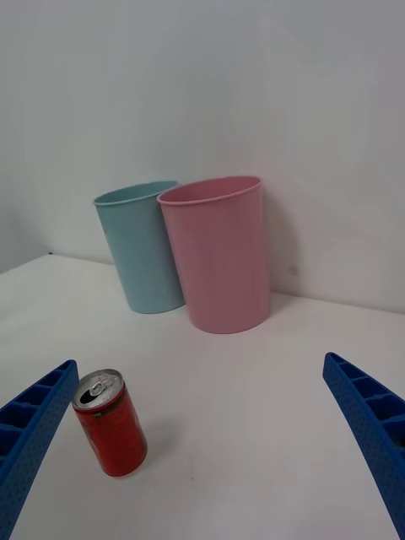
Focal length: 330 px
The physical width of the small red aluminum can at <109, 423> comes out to 0.052m.
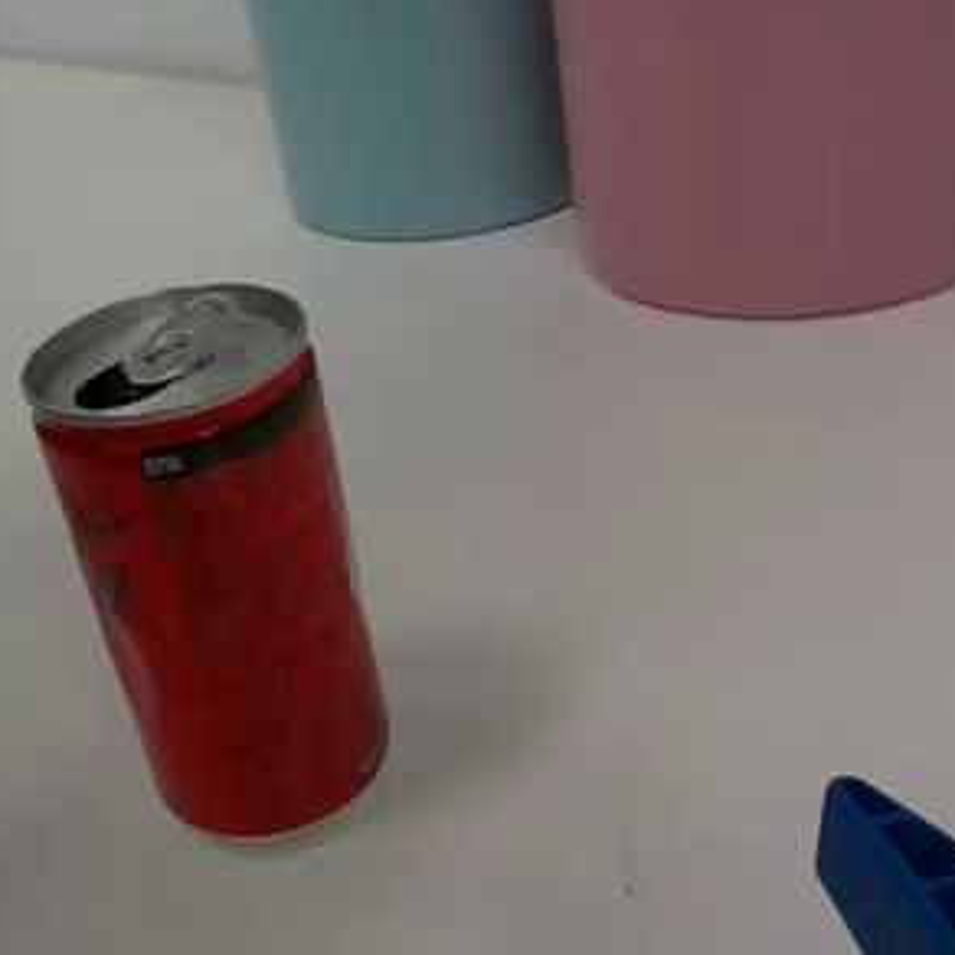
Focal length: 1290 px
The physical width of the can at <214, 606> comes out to 0.049m.
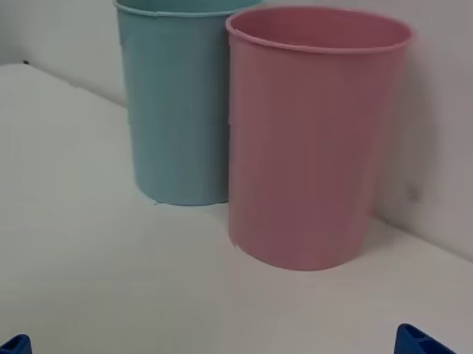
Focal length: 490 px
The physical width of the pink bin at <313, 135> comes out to 0.142m.
